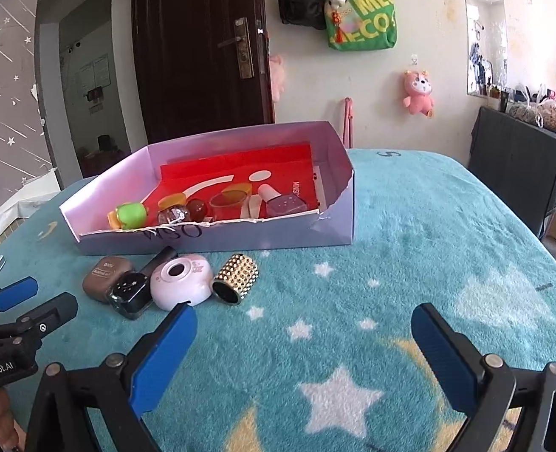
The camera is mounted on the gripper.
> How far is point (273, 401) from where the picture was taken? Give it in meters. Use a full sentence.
Seen from the camera, point (273, 401) lies at a depth of 0.11 metres.
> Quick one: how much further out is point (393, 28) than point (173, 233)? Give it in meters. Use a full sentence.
Along the optical axis, point (393, 28) is offset behind point (173, 233) by 0.60 metres.
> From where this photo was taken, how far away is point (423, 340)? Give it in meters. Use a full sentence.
Point (423, 340) lies at roughly 0.08 metres from the camera.
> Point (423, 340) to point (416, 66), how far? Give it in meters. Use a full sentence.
Measured in 3D, the distance from point (423, 340) to point (416, 66) is 1.38 metres.
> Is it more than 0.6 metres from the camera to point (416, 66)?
yep
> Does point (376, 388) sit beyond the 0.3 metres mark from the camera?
nope
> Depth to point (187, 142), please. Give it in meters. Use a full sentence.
The distance between the lens and point (187, 142) is 0.39 metres.
